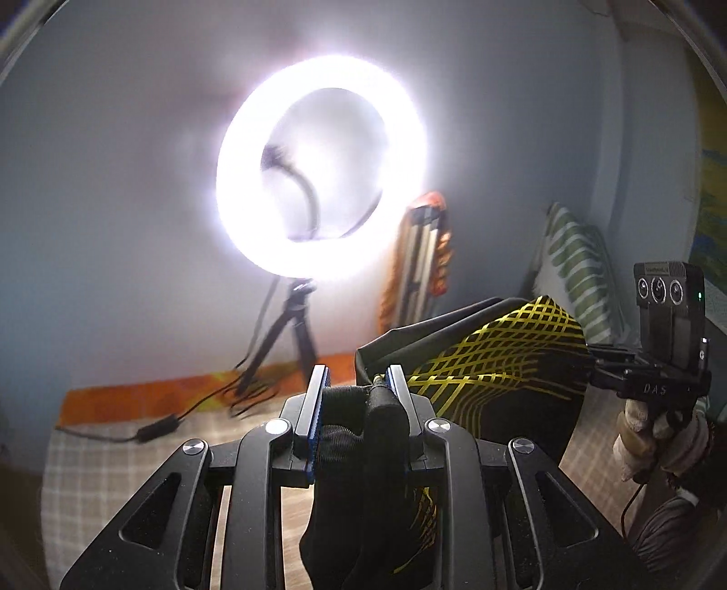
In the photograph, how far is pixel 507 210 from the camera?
0.611 meters

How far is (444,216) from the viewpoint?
17.36 inches

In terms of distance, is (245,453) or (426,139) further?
(426,139)

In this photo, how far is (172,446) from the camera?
26.8cm

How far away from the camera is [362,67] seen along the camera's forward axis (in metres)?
0.219

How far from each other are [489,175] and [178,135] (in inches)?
23.25

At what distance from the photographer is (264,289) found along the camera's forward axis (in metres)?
0.405

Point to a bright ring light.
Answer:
(321, 167)

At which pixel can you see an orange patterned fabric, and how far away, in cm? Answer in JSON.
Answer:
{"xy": [136, 400], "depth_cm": 31.8}

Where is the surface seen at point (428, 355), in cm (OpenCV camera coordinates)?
(3.8, 2.9, 14.6)

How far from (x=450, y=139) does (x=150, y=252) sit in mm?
525

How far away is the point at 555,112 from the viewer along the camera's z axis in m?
0.545

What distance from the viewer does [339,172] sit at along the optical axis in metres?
0.362

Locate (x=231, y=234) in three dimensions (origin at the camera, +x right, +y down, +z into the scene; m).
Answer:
(-0.123, -0.065, 0.243)

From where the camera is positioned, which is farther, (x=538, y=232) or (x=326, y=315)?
(x=538, y=232)

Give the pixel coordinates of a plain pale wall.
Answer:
(114, 204)

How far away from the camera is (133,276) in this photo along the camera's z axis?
294 millimetres

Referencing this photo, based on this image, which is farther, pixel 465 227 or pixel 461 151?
pixel 465 227

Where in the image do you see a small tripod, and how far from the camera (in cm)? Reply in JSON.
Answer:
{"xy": [304, 340], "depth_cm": 35.4}

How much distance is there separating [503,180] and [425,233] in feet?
1.008

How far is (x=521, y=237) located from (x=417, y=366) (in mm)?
744
